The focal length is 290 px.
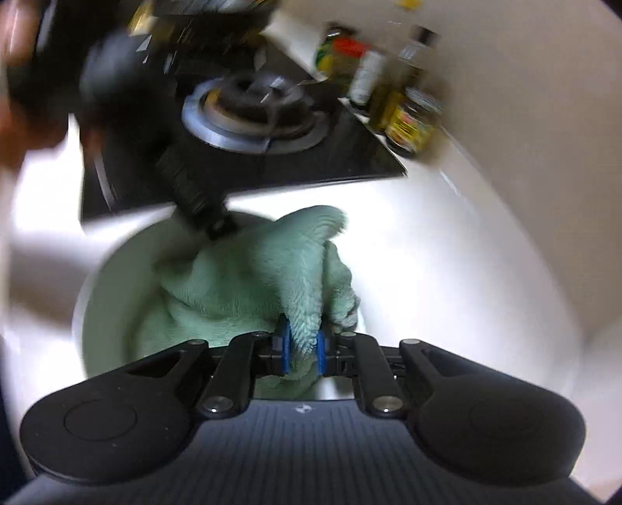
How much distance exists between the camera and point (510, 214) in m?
0.414

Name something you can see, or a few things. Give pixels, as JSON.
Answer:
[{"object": "cloth", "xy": [253, 280]}, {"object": "bowl", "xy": [101, 310]}]

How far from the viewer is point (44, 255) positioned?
9.56 inches

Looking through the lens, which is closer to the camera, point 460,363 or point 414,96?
point 460,363

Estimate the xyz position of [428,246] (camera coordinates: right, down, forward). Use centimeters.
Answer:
(16.3, -1.5, 34.0)

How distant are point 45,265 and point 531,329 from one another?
608mm

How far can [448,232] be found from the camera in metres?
0.359

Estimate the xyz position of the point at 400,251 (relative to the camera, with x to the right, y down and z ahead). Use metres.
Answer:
(0.121, -0.008, 0.328)

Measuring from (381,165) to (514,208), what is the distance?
0.278m

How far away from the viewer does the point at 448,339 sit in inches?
10.95

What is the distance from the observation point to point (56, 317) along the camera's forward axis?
21.7 cm

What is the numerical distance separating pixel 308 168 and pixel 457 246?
22.5 cm

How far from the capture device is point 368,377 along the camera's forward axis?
71mm

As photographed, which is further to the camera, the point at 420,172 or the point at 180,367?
the point at 420,172

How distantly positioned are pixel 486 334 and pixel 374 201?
0.219 m

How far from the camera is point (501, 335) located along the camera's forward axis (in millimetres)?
290

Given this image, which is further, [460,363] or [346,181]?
[346,181]

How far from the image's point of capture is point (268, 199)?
0.343 m
